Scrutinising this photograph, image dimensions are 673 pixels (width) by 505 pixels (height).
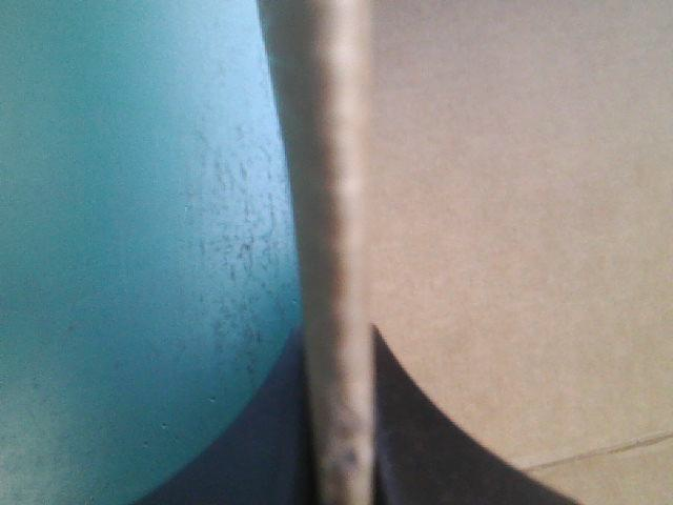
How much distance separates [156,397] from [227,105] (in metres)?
0.191

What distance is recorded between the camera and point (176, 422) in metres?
0.302

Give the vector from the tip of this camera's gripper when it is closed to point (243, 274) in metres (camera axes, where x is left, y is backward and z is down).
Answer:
(0.058, -0.208, -0.002)

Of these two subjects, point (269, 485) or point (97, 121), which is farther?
point (97, 121)

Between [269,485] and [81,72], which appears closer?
[269,485]

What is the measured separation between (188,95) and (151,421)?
8.14 inches

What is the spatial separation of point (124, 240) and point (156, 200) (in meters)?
0.031

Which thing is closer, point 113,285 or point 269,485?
point 269,485

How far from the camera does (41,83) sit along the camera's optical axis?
33.7cm

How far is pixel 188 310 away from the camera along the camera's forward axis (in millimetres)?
317

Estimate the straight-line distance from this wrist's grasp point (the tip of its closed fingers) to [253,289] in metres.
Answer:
0.213

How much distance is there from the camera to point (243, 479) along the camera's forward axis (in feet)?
0.208

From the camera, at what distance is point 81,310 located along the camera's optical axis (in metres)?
0.309

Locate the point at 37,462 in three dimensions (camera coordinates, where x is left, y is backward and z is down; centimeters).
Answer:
(16.2, -28.8, 12.9)

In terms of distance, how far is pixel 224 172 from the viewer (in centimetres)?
34.2

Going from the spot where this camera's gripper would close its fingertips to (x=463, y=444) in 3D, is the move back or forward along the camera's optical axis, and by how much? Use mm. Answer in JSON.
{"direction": "back", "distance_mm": 48}

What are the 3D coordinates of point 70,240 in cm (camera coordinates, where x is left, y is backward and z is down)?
(15.8, -31.7, 0.8)

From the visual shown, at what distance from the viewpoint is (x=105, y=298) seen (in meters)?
0.312

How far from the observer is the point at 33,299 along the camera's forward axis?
0.306 meters

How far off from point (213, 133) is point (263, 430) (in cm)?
29.5

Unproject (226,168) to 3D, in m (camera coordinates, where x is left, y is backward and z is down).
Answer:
(0.070, -0.343, -0.038)

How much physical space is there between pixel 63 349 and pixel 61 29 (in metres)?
0.208

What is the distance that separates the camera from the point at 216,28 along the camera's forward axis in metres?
0.366

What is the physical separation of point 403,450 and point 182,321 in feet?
0.876

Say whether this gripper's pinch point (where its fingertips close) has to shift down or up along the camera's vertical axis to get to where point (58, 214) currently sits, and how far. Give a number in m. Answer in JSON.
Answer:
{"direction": "up", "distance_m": 0.039}
